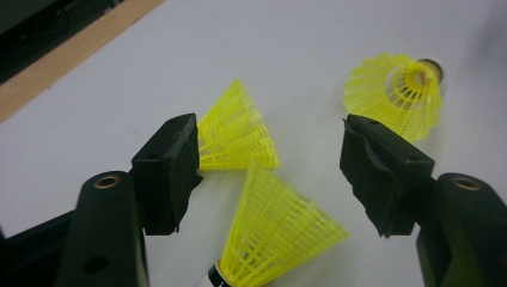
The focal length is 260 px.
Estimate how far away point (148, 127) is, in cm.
22.6
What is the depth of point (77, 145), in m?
0.22
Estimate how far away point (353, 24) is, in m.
0.28
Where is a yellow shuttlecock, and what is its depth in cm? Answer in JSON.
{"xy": [391, 86], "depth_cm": 20.2}
